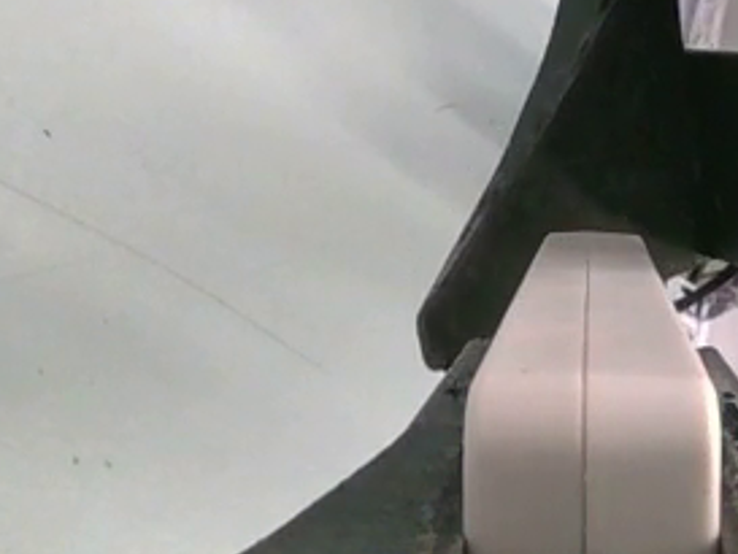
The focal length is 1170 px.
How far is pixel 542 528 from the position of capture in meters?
0.08

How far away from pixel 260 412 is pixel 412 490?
0.38m

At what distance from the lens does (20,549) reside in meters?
0.41

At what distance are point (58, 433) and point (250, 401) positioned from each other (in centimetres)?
7.4

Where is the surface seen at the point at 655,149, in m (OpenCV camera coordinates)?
(0.064, -0.028, 0.251)

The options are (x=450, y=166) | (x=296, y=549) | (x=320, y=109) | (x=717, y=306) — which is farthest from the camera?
(x=717, y=306)

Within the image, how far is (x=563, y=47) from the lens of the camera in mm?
245

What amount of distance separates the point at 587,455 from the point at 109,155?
39.2 cm

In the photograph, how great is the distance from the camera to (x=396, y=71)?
0.55m

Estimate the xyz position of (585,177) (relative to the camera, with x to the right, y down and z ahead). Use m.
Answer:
(0.046, -0.021, 0.244)

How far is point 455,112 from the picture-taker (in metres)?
0.56

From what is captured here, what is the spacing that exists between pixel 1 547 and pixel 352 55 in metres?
0.25

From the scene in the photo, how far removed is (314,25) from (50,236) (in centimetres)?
15.5

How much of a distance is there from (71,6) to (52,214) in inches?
3.15

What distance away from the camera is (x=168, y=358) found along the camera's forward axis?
1.490 feet

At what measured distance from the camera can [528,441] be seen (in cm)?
8.5

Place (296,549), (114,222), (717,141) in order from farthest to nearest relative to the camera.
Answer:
(114,222) → (717,141) → (296,549)

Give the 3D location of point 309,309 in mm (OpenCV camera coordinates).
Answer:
(-22, 13, 494)

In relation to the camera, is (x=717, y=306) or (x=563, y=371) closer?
(x=563, y=371)

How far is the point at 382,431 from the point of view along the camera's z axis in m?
0.51

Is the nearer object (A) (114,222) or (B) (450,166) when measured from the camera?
(A) (114,222)

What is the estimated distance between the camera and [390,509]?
0.09 meters

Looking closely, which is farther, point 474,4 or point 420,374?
point 474,4
